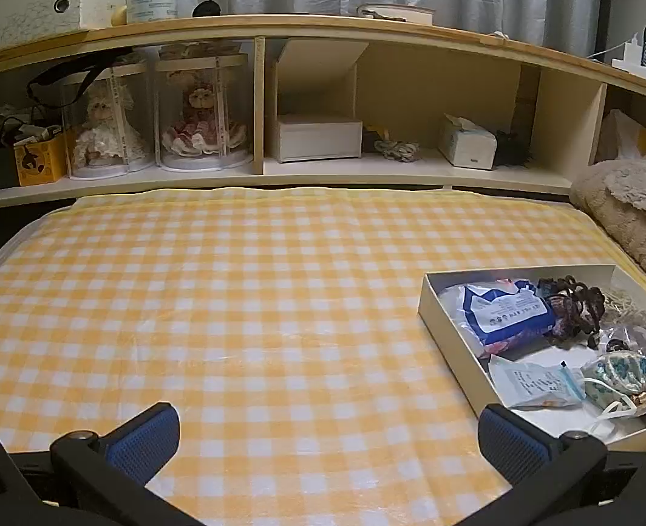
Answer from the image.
Prompt: Range to the shallow white box seen at 442,323?
A) 63 cm
B) 45 cm
Response: B)

Prompt: Range to the yellow checked bedspread seen at 239,314?
A) 32 cm
B) 49 cm
Response: B)

Prompt: Range to point 591,134?
A) 42 cm
B) 83 cm
Response: B)

Prompt: Range to point 427,148?
A) 104 cm
B) 239 cm
C) 69 cm
D) 158 cm
Response: A)

